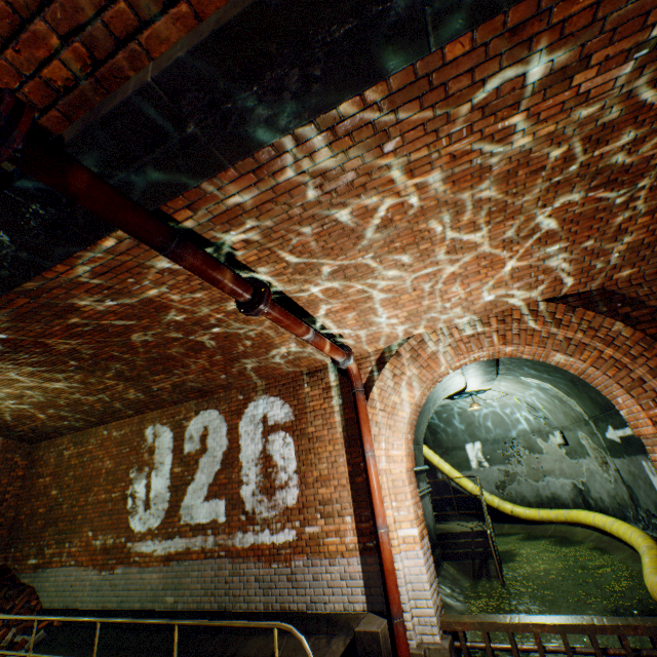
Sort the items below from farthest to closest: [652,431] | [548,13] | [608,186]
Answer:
[652,431] > [608,186] > [548,13]

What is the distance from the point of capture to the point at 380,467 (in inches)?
201

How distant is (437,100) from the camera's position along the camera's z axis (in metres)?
2.07

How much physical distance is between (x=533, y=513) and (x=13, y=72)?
587 inches

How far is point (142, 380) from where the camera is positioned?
6531 mm

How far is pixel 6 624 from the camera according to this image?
22.7 ft

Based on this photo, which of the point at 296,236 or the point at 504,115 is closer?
the point at 504,115

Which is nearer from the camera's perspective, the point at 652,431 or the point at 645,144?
the point at 645,144

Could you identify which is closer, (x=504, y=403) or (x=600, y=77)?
(x=600, y=77)

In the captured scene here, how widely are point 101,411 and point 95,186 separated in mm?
7576

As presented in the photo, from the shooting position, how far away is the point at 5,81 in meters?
1.67

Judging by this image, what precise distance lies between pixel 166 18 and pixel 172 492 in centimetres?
757

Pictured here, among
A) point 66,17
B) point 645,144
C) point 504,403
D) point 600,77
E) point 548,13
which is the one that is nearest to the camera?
point 66,17

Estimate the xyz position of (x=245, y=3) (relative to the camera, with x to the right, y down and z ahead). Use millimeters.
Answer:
(-347, -1365, 1380)

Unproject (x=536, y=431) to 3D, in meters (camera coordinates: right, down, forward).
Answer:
(7.26, 3.60, 11.48)

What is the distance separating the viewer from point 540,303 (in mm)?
4883

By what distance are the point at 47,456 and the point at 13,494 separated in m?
1.23

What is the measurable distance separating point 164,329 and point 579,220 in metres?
5.51

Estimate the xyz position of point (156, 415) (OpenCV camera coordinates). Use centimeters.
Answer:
(-405, 204, 773)

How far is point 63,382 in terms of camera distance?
627cm

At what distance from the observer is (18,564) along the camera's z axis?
26.5ft

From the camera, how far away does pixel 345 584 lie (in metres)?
4.89

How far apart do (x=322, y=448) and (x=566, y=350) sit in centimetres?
405
